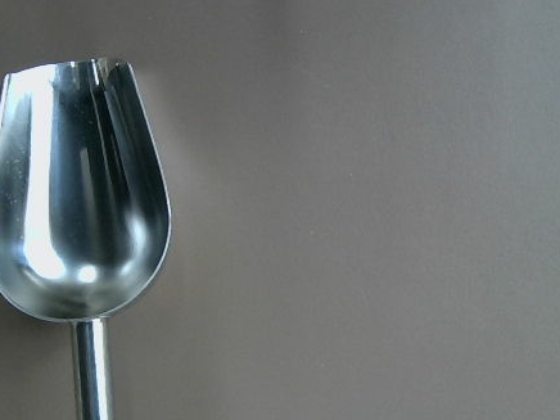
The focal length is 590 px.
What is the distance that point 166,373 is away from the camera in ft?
1.09

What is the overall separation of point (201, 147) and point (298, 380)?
0.468ft

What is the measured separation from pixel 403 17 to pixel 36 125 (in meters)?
0.21

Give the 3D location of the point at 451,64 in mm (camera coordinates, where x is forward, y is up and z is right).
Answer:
(332, 79, 94)

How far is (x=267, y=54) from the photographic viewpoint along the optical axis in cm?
33.3

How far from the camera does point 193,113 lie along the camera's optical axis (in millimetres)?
334

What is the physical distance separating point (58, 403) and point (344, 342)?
0.17m

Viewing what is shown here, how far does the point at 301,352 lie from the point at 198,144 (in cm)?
13.0

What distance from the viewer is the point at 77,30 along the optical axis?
0.34 metres

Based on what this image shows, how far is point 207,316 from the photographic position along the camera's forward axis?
1.091ft

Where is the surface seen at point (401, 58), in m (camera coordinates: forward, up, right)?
(0.332, 0.083, 0.067)

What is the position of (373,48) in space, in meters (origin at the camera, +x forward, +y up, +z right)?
(0.332, 0.089, 0.051)

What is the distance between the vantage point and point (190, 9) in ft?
1.10

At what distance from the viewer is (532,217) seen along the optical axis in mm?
331

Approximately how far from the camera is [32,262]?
1.001ft

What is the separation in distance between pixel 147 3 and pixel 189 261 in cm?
14.5

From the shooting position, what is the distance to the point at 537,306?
0.33 meters

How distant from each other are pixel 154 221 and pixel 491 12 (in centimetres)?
21.5
